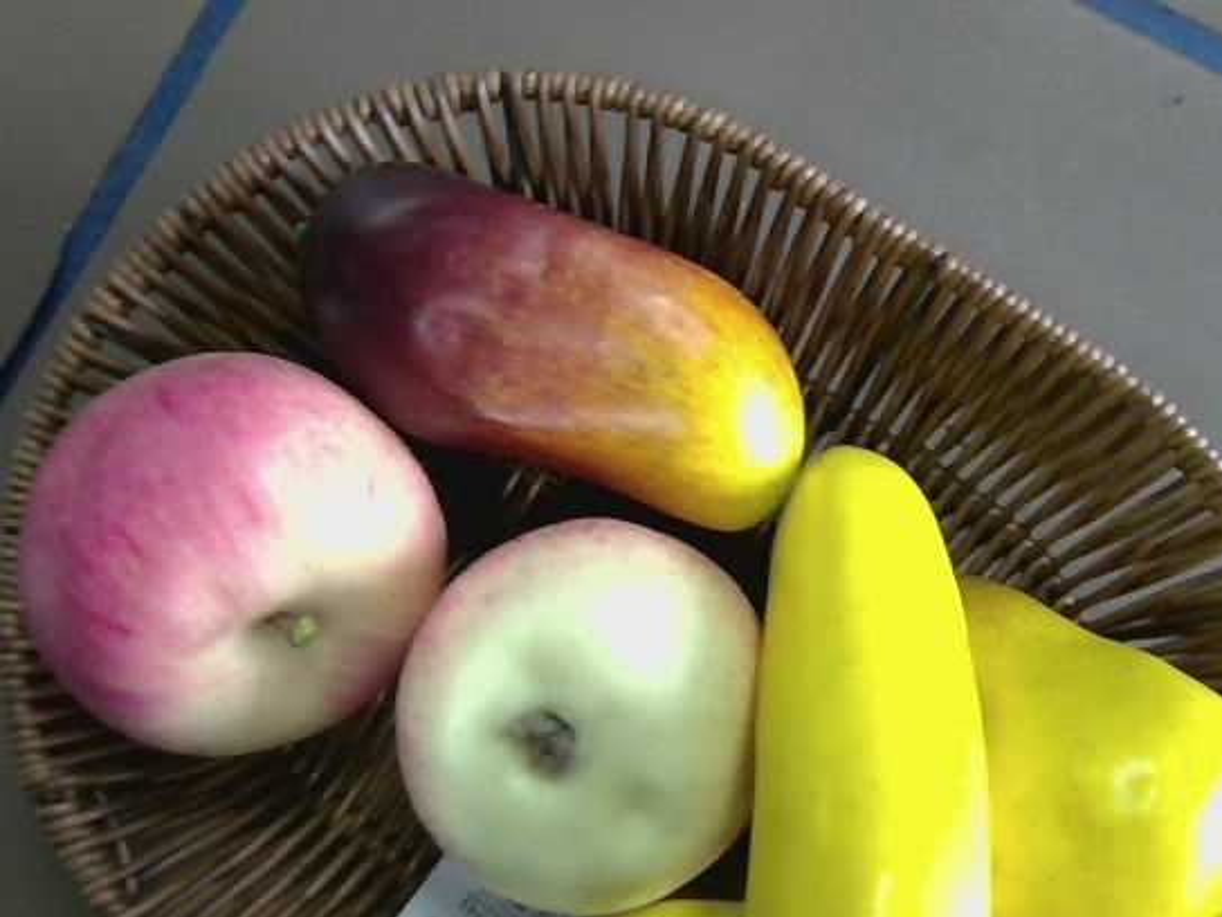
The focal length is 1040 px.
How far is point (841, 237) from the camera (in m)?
0.235
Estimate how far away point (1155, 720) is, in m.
0.199
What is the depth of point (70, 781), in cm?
23.5
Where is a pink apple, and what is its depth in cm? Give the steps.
Pixel: (232, 538)
Edges: (132, 735), (317, 375)
Apparent size = √((317 - 132)² + (735 - 375)²) = 405 px
True size ≈ 8.1 cm
Depth = focal length · true size / apparent size = 1040 · 8.1 / 405 = 20.8 cm
